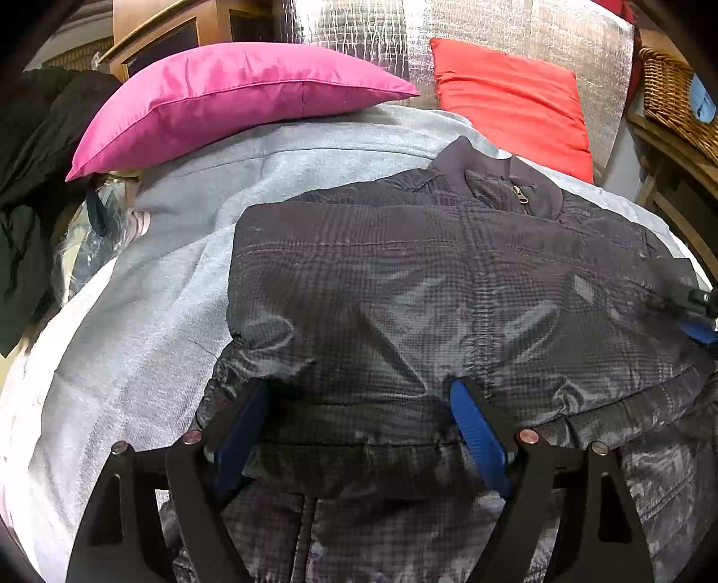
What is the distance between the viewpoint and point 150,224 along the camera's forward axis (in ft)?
1.026

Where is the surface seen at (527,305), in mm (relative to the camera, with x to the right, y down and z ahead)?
(85, 0, 118)

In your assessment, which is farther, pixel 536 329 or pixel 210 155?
pixel 210 155

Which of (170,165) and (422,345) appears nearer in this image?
(422,345)

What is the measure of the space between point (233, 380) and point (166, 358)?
94mm

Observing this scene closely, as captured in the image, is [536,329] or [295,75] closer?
[536,329]

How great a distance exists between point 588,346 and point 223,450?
17.5cm

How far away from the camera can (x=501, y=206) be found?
9.08 inches

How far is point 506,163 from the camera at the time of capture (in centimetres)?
29.9

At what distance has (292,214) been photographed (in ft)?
0.550

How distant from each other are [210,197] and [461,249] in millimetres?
315

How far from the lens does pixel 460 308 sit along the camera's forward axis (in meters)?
0.121

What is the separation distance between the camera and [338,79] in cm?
21.9

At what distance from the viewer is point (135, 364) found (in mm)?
161

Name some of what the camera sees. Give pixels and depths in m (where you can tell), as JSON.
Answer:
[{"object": "red cushion", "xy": [512, 98], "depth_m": 0.405}, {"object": "dark grey padded jacket", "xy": [426, 291], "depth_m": 0.126}, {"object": "silver foil panel", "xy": [471, 27]}, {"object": "wicker basket", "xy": [673, 98]}, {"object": "pink cushion", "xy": [234, 98], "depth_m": 0.202}, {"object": "light grey blanket", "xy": [148, 341], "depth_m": 0.177}]

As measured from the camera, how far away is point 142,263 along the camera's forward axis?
0.259 m

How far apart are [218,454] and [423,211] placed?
16.4 cm

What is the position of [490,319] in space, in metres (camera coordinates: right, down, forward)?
(0.062, 0.006, 0.117)
